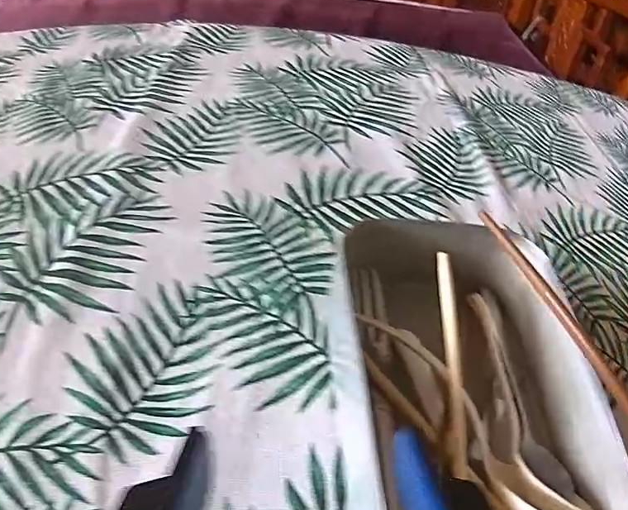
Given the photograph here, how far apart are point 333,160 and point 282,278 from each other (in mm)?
130

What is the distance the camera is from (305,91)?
461 millimetres

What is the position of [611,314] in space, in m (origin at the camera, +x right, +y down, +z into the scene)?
(0.218, 0.038, 0.325)

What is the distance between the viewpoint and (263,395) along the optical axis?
0.243m

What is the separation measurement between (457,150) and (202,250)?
25.0 cm

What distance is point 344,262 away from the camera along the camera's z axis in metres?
0.239

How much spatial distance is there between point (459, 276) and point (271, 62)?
0.321m

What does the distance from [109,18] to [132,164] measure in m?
0.664

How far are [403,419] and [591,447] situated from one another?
9.7 cm

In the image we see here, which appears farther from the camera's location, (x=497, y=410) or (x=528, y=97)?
(x=528, y=97)

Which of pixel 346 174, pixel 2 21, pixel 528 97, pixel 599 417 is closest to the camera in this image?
pixel 599 417

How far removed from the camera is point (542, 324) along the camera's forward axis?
0.864 ft

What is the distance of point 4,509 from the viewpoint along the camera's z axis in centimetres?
17.8

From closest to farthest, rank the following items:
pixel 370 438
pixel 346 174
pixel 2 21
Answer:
pixel 370 438
pixel 346 174
pixel 2 21

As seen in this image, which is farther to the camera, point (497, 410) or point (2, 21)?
point (2, 21)

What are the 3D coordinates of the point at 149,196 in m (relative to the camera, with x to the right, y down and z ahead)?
(-0.111, -0.041, 0.332)

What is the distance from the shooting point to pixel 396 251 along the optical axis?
0.915 ft

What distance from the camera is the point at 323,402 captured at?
0.804 feet

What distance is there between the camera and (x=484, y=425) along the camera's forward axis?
241 mm

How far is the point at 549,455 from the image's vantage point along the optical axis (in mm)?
238

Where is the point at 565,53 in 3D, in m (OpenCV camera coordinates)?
(0.525, -0.437, 0.920)

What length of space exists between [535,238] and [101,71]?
0.424 metres

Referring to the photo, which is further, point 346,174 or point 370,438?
point 346,174
